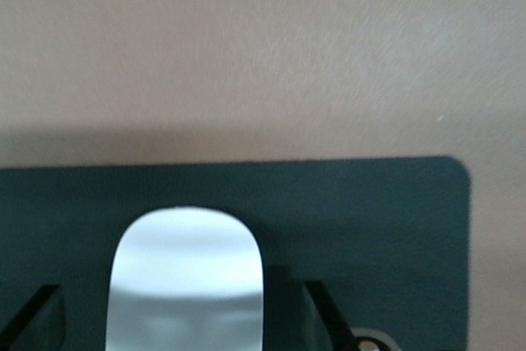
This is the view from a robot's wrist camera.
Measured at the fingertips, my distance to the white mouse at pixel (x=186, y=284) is 1.4 centimetres.
